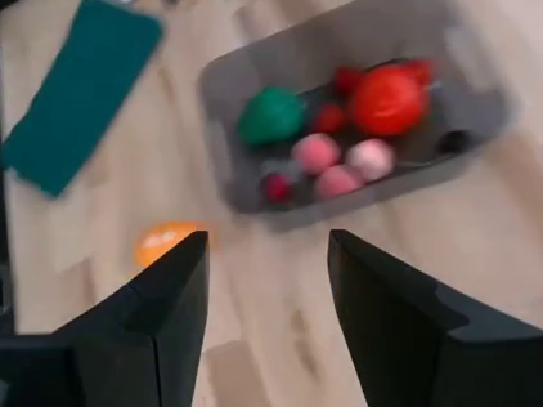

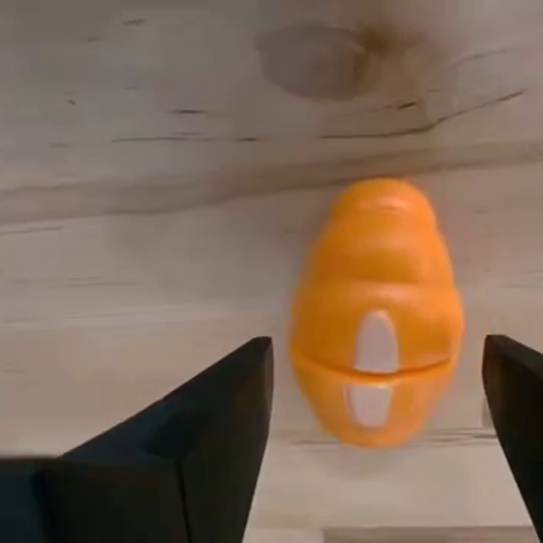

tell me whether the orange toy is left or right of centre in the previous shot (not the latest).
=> left
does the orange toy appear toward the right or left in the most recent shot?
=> right
